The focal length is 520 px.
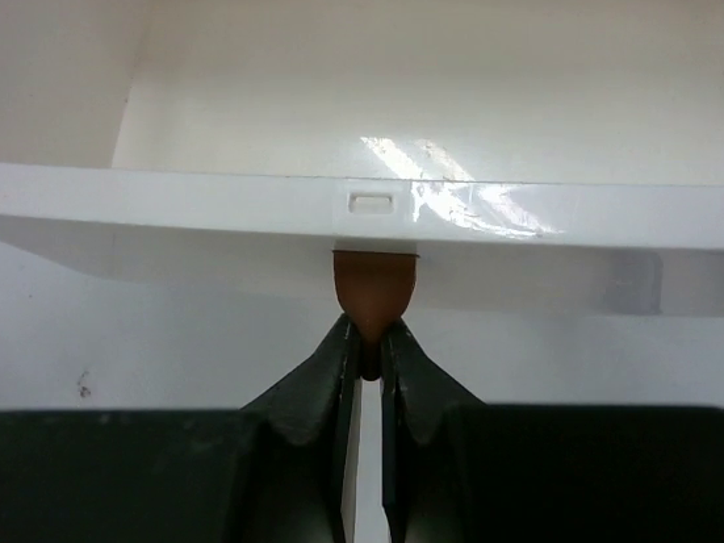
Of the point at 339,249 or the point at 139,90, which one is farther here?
the point at 139,90

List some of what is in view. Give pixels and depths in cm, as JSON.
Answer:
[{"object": "drawer", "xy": [189, 201], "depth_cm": 11.3}]

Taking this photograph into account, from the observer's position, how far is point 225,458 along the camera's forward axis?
3.9 centimetres

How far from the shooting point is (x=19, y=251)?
1.238 feet

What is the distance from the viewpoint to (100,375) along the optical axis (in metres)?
0.342

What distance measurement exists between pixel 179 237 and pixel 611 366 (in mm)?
269

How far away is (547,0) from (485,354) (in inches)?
7.77

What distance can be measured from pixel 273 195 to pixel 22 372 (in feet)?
1.076

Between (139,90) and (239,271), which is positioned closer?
(239,271)

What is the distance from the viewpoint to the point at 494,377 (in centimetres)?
30.9

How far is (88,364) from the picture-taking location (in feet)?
1.133

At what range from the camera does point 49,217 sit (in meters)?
0.118

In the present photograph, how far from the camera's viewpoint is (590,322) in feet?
1.020

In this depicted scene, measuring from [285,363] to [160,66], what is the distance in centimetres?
19.1

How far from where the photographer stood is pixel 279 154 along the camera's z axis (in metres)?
0.186

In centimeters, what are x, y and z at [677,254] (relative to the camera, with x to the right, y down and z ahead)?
(6.3, -0.3, 10.2)

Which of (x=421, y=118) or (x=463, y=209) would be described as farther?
(x=421, y=118)

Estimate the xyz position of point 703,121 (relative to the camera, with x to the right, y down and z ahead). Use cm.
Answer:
(11.6, -5.1, 17.1)
